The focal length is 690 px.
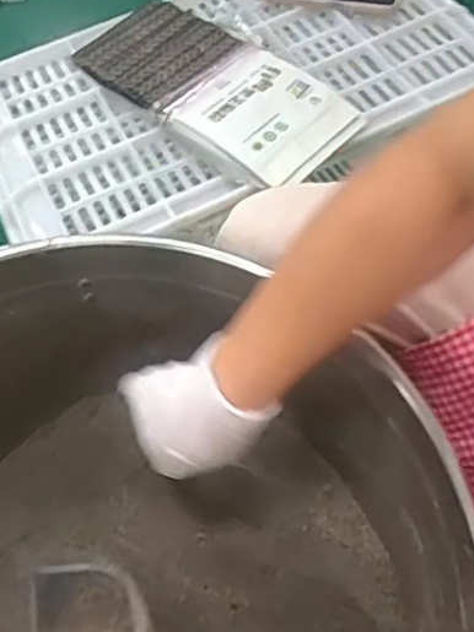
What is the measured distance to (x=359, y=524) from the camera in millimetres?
685

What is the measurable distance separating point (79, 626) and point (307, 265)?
0.28 meters

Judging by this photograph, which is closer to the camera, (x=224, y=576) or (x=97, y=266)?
(x=97, y=266)

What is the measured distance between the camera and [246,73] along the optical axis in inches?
28.02

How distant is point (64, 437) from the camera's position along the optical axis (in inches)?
31.33

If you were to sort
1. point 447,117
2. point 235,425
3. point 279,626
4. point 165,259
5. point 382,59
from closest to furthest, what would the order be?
point 447,117 < point 235,425 < point 165,259 < point 279,626 < point 382,59

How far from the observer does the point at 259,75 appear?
70.9 centimetres

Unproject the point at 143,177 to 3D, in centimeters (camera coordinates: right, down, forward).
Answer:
(-9.7, -14.4, 69.6)

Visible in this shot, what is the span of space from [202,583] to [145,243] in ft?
1.21

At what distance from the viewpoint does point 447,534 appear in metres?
0.48

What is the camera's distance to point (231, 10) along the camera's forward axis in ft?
2.71

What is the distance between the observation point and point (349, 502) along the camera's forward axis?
706 millimetres

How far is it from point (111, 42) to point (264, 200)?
316mm

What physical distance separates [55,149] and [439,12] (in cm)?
47.7

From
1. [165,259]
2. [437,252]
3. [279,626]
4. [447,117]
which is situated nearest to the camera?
[447,117]

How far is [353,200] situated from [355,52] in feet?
1.54

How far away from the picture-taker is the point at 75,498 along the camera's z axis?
0.79m

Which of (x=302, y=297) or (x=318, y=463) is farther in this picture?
(x=318, y=463)

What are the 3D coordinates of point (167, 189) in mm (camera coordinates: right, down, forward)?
(-70, -129, 684)

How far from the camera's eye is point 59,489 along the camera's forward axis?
0.79 m

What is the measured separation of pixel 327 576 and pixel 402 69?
536 millimetres

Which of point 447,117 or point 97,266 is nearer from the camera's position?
point 447,117

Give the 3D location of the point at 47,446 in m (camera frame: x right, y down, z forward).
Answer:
(-0.216, 0.146, 0.794)
